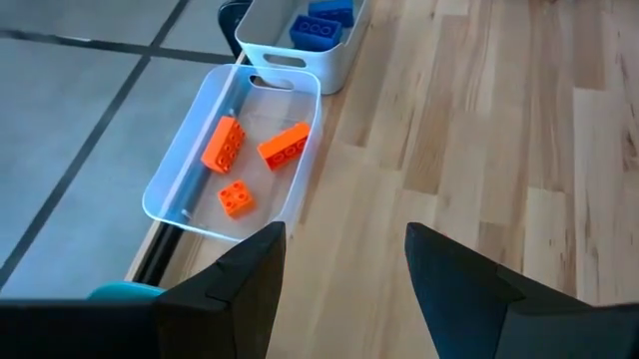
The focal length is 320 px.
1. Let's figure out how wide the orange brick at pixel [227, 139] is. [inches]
About 1.5 in.
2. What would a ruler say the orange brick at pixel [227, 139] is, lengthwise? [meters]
About 0.066 m.
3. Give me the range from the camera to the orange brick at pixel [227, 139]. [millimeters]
About 390 mm.
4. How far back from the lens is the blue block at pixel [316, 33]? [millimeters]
About 430 mm.
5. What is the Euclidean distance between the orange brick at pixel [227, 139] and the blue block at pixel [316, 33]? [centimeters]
About 18.6 cm.
